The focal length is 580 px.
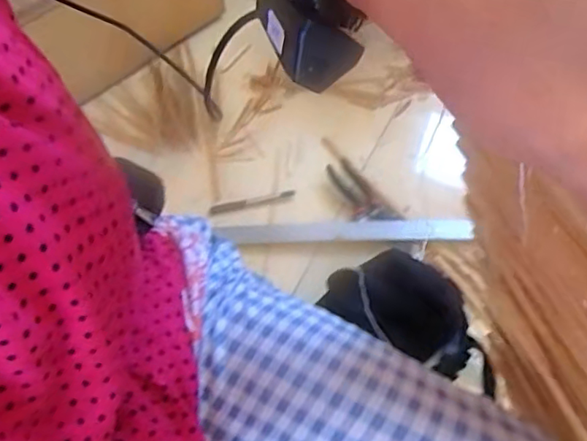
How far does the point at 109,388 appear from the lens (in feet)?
1.05

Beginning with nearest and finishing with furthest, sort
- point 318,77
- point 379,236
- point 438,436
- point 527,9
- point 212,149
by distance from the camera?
point 527,9
point 318,77
point 438,436
point 379,236
point 212,149

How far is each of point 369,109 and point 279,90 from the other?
170 millimetres

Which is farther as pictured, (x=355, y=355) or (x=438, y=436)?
(x=355, y=355)

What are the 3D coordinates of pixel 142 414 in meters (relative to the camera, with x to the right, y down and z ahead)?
(-0.094, 0.121, 0.362)

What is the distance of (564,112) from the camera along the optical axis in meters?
0.15

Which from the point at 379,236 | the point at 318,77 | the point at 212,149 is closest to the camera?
the point at 318,77

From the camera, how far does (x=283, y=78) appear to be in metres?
1.09

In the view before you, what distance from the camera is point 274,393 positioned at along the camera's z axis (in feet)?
1.30

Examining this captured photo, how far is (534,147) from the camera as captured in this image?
0.15 metres

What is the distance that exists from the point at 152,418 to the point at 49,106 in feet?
0.68

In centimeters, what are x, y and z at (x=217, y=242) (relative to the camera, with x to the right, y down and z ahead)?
(-7.0, 2.0, 53.4)

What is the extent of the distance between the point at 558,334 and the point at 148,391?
25.0 cm

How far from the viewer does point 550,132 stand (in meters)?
0.15

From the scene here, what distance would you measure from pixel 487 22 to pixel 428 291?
2.127 ft

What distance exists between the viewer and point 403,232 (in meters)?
0.89

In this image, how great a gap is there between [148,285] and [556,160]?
33.2 cm

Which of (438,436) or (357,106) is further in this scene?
(357,106)

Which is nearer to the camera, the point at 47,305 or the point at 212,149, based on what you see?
the point at 47,305

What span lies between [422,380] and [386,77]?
0.81m

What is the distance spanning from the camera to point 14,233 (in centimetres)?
24.9

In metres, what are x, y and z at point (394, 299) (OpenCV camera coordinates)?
(0.135, 0.106, 0.775)

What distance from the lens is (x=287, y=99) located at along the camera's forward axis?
106.2cm
